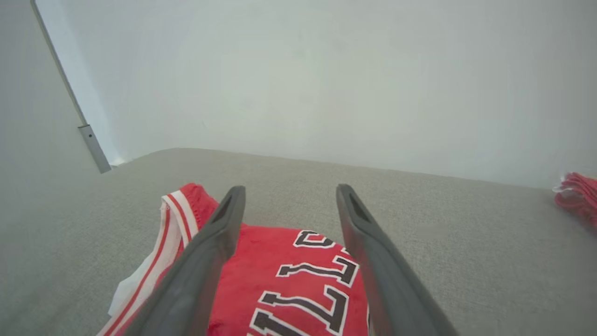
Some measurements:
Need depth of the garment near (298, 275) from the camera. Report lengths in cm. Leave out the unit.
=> 18.2
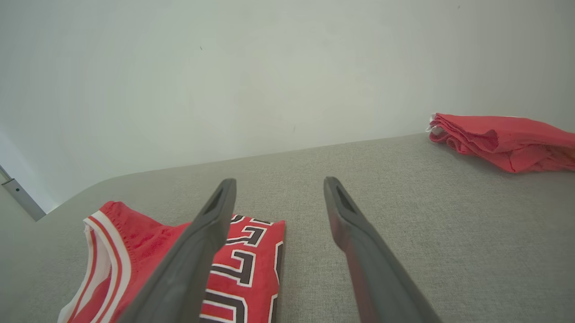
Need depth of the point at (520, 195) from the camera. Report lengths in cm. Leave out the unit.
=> 22.7
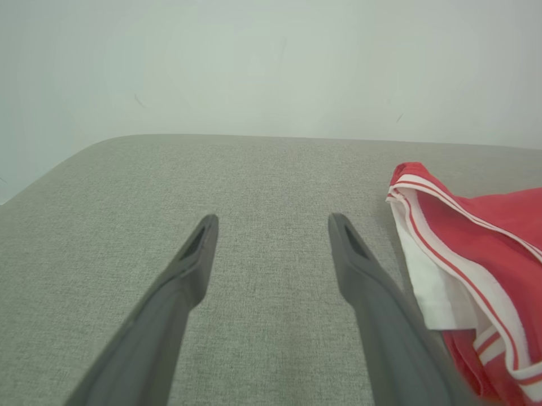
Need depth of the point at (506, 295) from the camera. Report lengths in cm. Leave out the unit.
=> 16.6
